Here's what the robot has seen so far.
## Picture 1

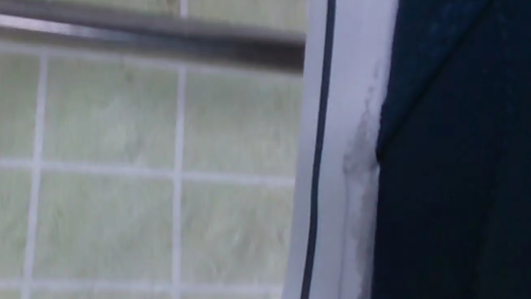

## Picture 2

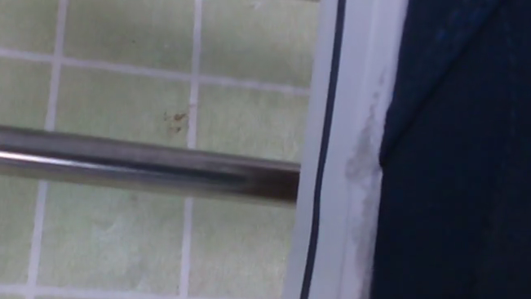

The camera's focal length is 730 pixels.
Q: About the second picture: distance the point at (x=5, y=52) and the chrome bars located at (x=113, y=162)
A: 0.101 meters
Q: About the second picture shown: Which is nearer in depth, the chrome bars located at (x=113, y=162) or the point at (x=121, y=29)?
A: the chrome bars located at (x=113, y=162)
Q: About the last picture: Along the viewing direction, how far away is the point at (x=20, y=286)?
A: 0.220 meters
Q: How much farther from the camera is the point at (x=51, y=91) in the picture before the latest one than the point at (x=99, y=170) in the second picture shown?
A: 0.081 meters
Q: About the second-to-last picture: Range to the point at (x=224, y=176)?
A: 0.258 meters
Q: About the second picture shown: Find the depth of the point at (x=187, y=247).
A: 0.239 meters
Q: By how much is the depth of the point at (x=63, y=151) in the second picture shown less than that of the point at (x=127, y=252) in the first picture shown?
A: 0.077 meters
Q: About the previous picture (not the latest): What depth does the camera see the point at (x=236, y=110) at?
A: 0.266 meters
